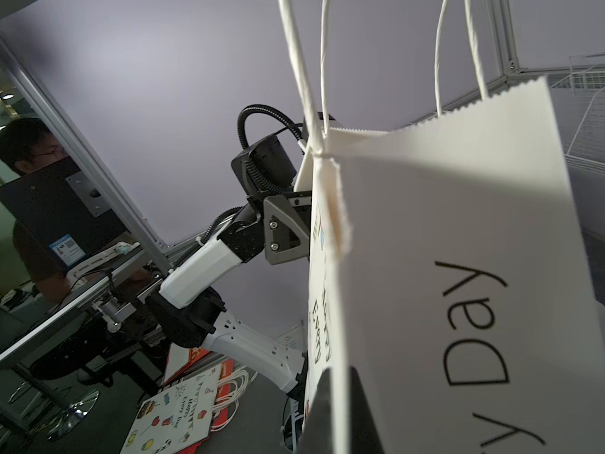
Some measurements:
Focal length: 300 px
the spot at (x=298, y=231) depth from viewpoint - 30.0 cm
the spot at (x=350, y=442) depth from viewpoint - 6.5 cm
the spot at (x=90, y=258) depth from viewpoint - 88.7 cm
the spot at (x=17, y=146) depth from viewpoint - 124.6 cm
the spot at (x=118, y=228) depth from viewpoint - 92.2 cm
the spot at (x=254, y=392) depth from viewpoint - 84.5 cm
